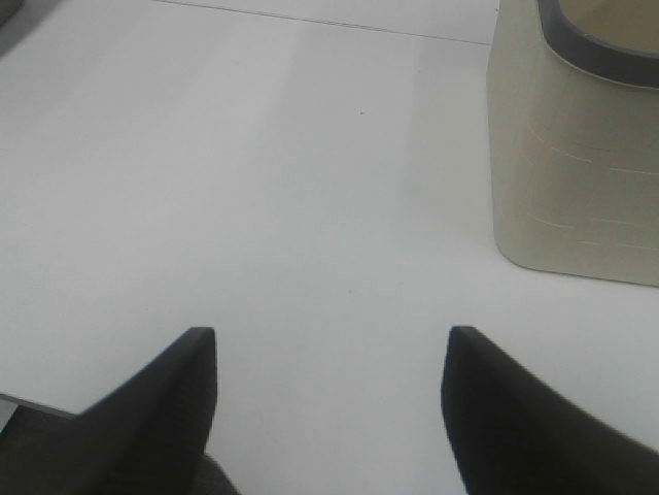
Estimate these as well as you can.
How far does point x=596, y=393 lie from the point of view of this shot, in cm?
Around 37.4 centimetres.
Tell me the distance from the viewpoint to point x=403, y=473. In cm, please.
Around 33.7 centimetres.
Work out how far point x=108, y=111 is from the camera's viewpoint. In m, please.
Around 0.571 metres.
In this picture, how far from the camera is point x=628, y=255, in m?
Around 0.405 metres.
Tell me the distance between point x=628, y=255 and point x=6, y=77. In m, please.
Around 0.673 metres.
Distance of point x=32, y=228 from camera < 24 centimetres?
No.
